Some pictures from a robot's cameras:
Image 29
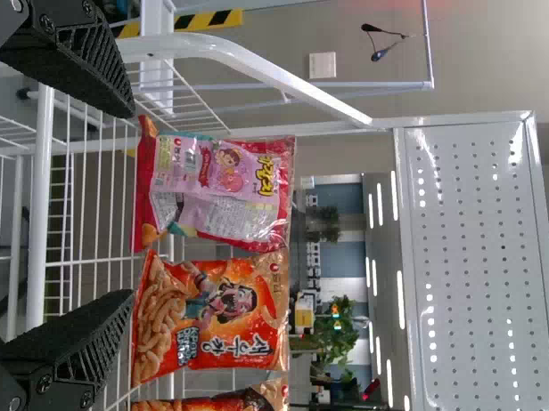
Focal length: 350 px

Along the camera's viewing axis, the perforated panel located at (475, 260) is 47 centimetres out.
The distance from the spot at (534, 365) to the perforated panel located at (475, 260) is 15 centimetres.
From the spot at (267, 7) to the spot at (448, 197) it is 154 centimetres.
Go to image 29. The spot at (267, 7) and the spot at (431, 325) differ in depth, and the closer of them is the spot at (431, 325).
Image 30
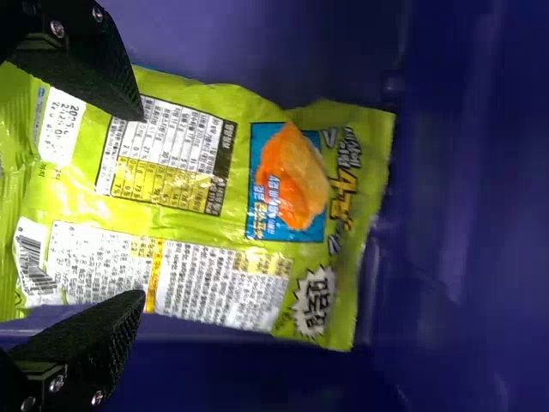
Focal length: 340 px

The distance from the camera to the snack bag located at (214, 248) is 19 centimetres.
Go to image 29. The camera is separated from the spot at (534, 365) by 45 centimetres.
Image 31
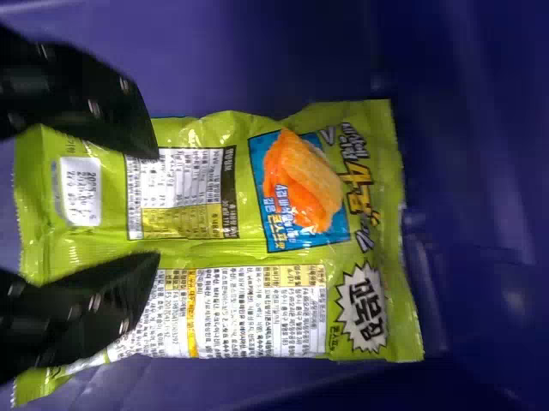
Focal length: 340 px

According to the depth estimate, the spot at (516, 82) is 14 centimetres from the camera.
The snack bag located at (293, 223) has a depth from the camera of 19 centimetres.
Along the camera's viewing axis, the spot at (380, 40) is 23 centimetres out.
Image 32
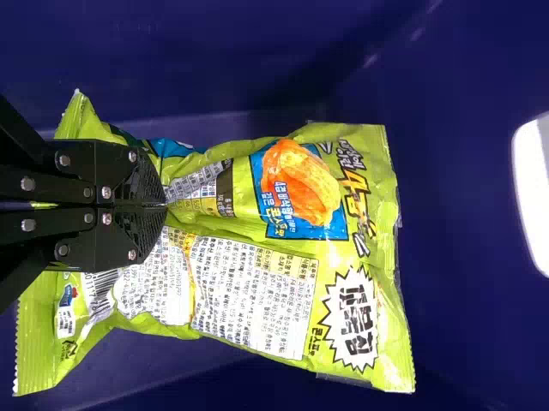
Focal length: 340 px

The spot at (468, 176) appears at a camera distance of 25 centimetres.
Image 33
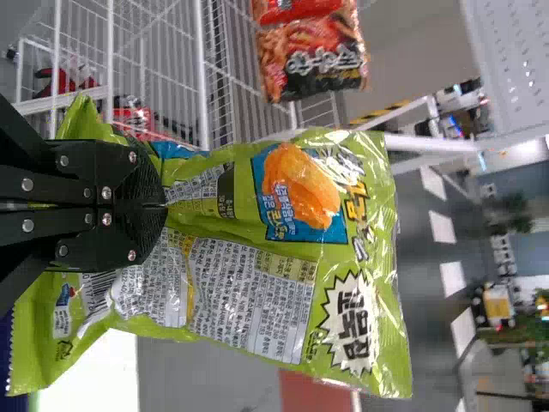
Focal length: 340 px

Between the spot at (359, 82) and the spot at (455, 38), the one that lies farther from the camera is the spot at (455, 38).
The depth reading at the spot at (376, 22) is 166 centimetres.
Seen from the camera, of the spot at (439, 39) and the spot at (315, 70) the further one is the spot at (439, 39).
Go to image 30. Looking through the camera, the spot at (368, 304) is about 25 centimetres away.
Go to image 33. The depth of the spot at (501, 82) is 49 centimetres.
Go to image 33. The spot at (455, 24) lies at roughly 160 centimetres from the camera.
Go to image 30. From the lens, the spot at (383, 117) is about 22 centimetres away.
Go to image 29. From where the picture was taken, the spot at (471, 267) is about 47 centimetres away.
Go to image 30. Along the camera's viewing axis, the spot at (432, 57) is 21 centimetres out.
